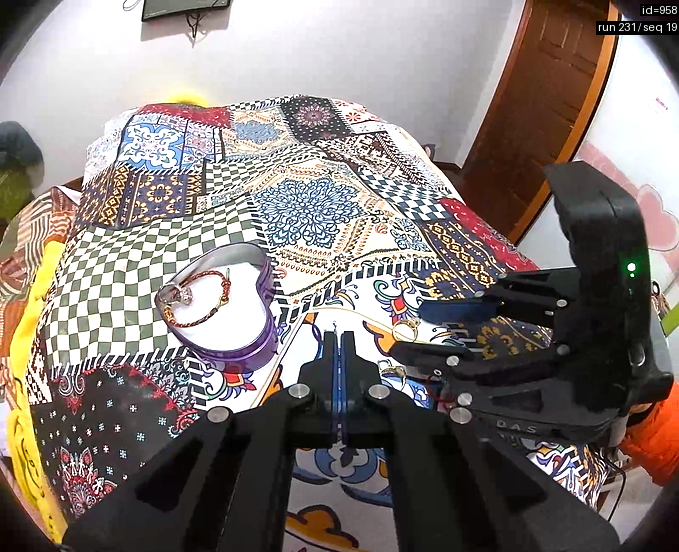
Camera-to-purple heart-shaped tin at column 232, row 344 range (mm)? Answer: About 152 mm
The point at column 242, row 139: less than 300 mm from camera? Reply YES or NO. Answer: NO
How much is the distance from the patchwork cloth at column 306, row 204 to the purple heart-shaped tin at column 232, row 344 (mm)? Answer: About 196 mm
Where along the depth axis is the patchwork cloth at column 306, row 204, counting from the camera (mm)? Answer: About 299 mm
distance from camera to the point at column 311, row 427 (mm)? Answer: About 68 mm
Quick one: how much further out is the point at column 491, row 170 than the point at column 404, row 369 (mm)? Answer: About 1477 mm
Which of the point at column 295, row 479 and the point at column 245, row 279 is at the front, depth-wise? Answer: The point at column 295, row 479
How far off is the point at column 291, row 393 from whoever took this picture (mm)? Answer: About 77 mm
